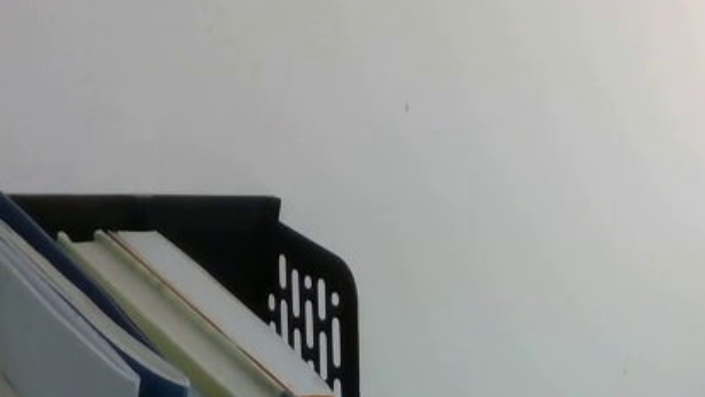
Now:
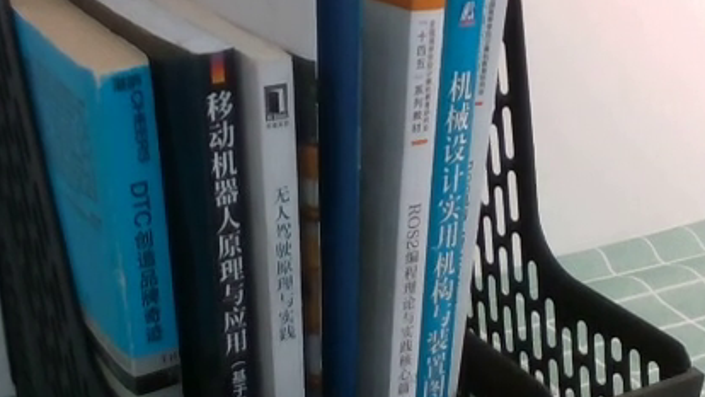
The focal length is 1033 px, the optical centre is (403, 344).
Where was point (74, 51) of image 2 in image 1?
out of view
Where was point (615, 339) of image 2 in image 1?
out of view
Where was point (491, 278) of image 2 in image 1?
out of view
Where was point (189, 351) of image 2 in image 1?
out of view
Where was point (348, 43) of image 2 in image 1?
out of view
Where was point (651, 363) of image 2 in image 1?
out of view
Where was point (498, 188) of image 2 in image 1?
out of view
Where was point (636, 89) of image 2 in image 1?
[471, 384]
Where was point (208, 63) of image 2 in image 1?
out of view
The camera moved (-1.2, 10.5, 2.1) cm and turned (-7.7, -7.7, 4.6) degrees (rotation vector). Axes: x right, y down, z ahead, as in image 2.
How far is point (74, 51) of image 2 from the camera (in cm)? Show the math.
Same point in image 1: out of view, so can't triangulate
Depth by eye ≈ 35.8 cm
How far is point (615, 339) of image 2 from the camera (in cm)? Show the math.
Same point in image 1: out of view, so can't triangulate
Depth by eye ≈ 53.4 cm
